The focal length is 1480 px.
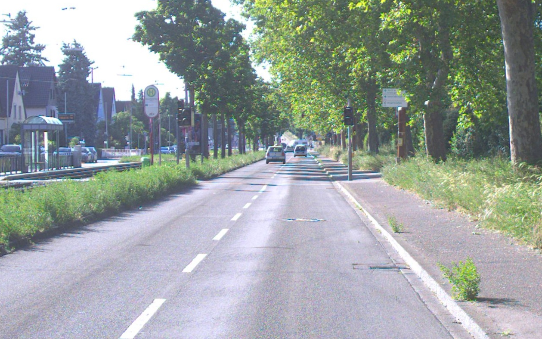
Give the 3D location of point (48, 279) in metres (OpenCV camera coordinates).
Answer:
(-2.61, 1.29, 17.46)

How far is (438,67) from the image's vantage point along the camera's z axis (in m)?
42.4

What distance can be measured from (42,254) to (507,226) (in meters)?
7.25

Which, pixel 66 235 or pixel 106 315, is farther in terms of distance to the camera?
pixel 66 235

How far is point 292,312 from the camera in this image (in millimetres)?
13899

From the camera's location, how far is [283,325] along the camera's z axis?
13.0 meters

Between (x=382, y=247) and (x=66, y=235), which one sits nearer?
(x=382, y=247)

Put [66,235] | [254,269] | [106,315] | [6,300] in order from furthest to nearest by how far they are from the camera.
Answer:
[66,235], [254,269], [6,300], [106,315]

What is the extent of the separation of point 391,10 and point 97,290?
88.3 feet

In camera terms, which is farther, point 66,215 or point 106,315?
point 66,215

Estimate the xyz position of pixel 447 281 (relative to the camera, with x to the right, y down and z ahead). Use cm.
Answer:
(193, 122, 1617)

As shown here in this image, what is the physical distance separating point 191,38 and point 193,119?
13.5m

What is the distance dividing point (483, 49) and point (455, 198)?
21.3 metres

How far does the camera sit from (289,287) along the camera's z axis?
1638 cm

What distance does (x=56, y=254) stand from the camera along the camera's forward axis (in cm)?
2108

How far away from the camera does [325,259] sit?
2053 cm

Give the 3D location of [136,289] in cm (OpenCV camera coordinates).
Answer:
(-147, 130, 1616)

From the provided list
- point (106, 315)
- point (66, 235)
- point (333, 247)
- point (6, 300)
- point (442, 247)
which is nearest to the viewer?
point (106, 315)

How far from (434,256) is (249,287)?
402 centimetres

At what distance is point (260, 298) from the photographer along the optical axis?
15196 millimetres

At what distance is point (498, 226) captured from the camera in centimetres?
2431

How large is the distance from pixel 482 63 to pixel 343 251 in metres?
29.7

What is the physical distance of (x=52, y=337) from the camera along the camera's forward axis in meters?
12.2
